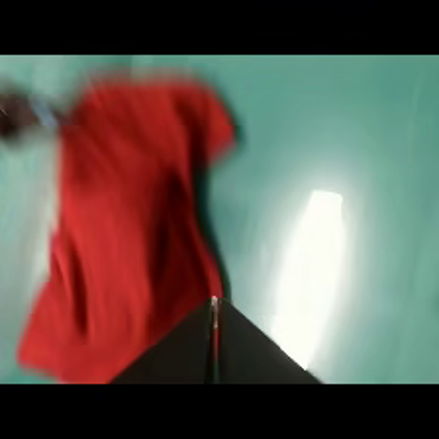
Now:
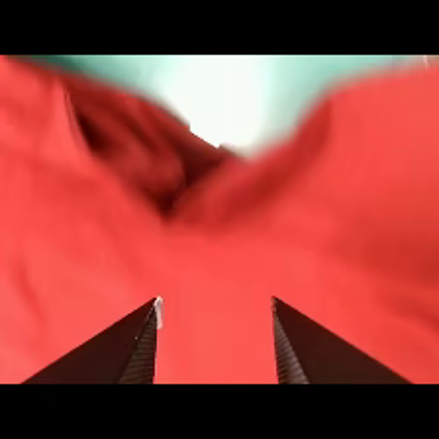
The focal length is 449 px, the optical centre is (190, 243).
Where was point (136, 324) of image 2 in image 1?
on the gripper
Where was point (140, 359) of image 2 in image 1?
on the gripper
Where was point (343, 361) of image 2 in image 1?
on the gripper
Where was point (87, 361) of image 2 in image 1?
on the gripper
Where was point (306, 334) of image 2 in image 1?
on the gripper
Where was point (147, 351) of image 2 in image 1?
on the gripper
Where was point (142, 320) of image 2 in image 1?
on the gripper
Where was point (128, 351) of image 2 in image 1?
on the gripper
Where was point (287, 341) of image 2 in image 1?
on the gripper
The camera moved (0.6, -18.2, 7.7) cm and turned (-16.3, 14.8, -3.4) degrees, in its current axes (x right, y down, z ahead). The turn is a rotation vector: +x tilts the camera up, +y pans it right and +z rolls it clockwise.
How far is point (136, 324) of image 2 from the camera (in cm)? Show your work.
Same point in image 1: it moves with the camera, so can't triangulate
Depth ~ 14.0 cm
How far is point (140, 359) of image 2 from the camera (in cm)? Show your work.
Same point in image 1: it moves with the camera, so can't triangulate
Depth ~ 13.8 cm
